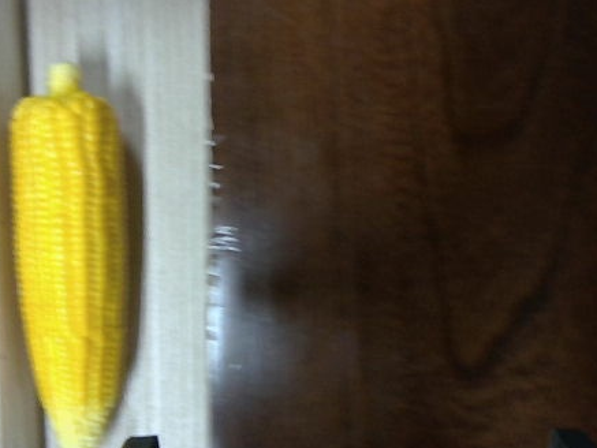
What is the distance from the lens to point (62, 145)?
283 millimetres

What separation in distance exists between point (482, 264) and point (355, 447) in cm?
8.2

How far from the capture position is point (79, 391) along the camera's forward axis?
11.71 inches

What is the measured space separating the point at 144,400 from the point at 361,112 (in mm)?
193

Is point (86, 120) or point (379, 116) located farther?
point (86, 120)

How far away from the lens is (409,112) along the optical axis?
22.7 cm

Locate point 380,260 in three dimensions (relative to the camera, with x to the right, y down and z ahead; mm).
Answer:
(30, 13, 230)

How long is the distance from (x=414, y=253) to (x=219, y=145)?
0.267 feet

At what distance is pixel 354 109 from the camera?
0.228 meters

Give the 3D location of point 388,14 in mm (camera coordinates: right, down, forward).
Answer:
(32, -75, 226)

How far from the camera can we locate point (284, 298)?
0.765 ft

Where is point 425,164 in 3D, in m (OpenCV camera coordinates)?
(0.046, -0.021, 0.228)

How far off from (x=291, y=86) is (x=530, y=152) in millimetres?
88

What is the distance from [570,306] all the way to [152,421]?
8.43 inches

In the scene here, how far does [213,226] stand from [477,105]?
0.345 ft

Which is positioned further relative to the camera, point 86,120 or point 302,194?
point 86,120

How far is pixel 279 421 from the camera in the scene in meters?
0.236

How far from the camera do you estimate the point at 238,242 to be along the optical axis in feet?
0.768

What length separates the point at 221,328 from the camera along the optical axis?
0.237m

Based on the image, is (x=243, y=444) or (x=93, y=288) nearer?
(x=243, y=444)

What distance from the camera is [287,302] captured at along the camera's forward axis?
233 mm
